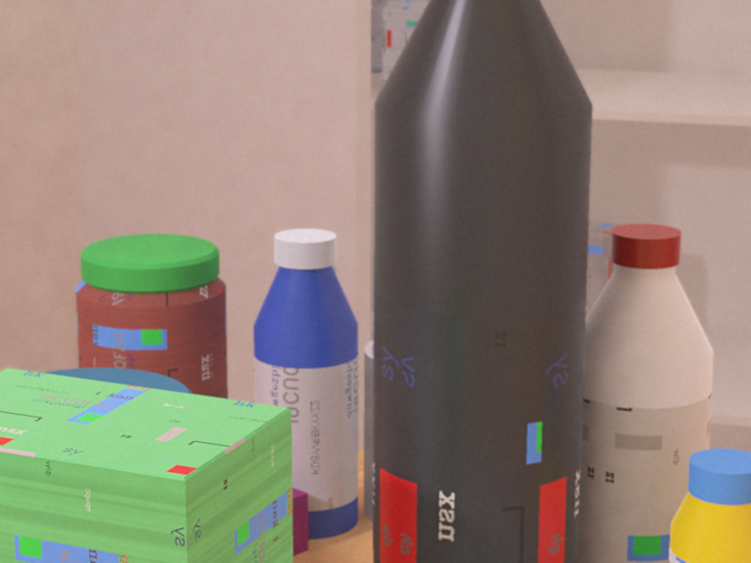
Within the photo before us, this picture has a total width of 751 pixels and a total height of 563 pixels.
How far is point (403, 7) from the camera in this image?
1.690 m

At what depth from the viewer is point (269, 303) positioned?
2.906 feet

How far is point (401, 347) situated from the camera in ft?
2.415

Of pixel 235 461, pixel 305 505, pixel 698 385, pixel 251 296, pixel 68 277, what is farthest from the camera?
pixel 68 277

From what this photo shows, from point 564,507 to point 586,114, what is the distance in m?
0.162

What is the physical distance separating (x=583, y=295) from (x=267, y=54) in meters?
0.747

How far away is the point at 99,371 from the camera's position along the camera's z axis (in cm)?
68.6

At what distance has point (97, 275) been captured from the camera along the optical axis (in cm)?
88.4

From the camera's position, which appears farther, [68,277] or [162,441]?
[68,277]

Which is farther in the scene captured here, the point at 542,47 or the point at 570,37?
the point at 570,37

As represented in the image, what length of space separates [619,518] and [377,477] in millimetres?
108

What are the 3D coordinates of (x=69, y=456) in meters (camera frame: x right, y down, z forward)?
(-0.083, 0.048, 0.501)

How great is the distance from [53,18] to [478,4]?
258.7 cm

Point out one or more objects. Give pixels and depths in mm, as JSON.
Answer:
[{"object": "bottle", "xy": [313, 374], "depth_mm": 879}]

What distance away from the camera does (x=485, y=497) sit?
73.7 centimetres

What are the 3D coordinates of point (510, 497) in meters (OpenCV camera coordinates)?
(0.054, 0.087, 0.738)

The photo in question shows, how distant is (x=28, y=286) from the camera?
3287 millimetres

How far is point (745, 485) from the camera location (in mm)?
726
